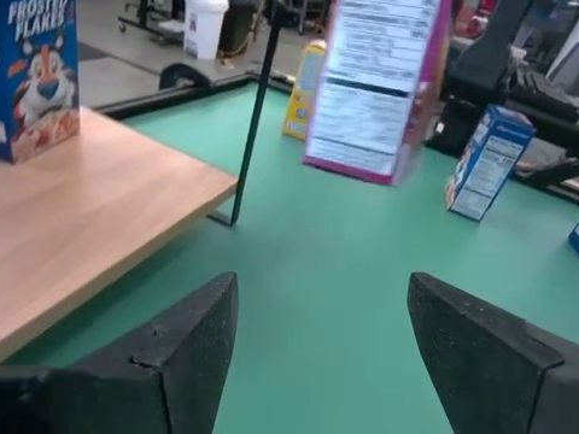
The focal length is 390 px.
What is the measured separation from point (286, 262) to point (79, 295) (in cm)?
16.2

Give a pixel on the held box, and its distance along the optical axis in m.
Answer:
(375, 83), 0.154 m

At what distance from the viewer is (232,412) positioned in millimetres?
204

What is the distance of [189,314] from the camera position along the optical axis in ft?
0.255

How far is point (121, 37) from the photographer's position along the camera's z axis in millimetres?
3840

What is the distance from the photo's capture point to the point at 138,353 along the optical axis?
6.2 cm

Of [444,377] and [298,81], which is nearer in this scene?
[444,377]

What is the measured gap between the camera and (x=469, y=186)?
45.4 cm

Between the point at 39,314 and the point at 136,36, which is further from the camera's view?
the point at 136,36

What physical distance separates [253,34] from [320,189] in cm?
487.9

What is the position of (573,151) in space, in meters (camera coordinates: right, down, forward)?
(0.659, -0.152, 0.899)

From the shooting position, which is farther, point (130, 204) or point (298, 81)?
point (298, 81)

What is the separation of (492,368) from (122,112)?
0.474 meters

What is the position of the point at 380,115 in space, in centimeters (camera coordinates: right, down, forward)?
(3.6, -4.0, 15.6)

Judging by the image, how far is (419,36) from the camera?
14.6cm

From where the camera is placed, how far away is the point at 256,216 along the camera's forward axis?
364 mm

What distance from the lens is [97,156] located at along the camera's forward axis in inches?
11.56

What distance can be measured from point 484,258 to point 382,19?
323mm
